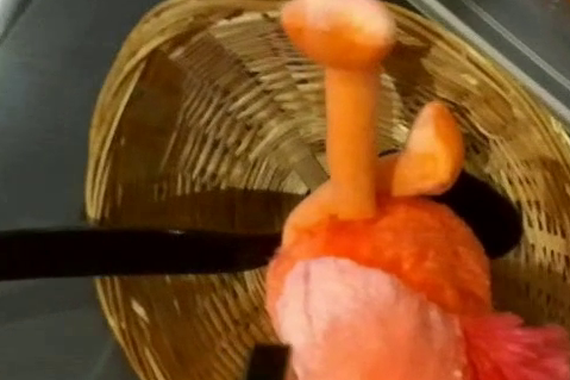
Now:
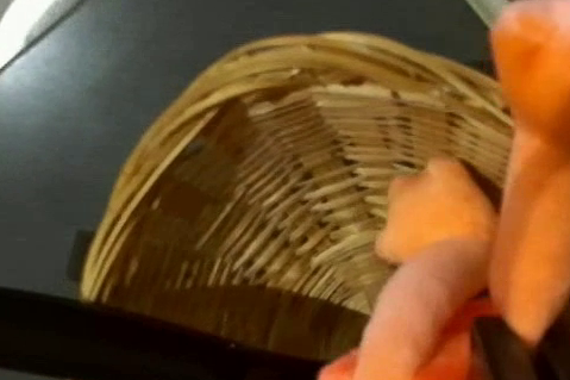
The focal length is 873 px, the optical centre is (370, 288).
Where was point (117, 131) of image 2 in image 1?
[88, 89]
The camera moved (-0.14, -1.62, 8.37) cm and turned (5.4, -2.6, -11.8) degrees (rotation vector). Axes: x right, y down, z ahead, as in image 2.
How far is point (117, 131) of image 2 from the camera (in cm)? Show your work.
Same point in image 1: (88, 89)
Lens distortion: small
Corrected for the turn = (88, 89) rotated by (-5.4, 2.6, 11.8) degrees = (173, 128)
Parallax in x = 173 - 117 = 56 px
Pixels from centre = 173 - 370 = -197 px
Depth = (focal length · move right - pixels from centre · move ahead) / parallax = (873 · (-0.14) - (-197) · 8.37) / 56 = (-122.22 - (-1648.89)) / 56 = 1526.67 / 56 = 27.3 cm
